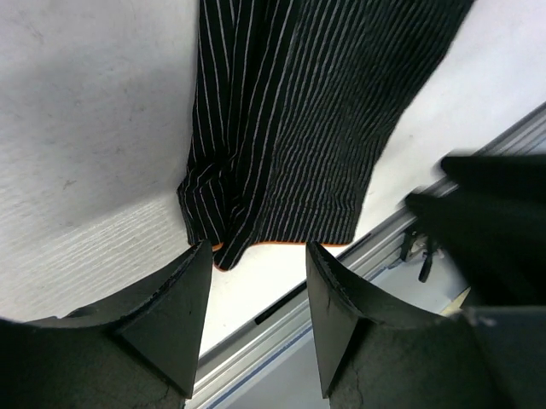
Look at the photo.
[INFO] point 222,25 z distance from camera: 13.2 centimeters.
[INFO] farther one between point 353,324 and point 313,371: Point 313,371.
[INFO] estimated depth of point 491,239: 13.4 centimeters.
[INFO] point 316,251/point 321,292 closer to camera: Point 321,292.
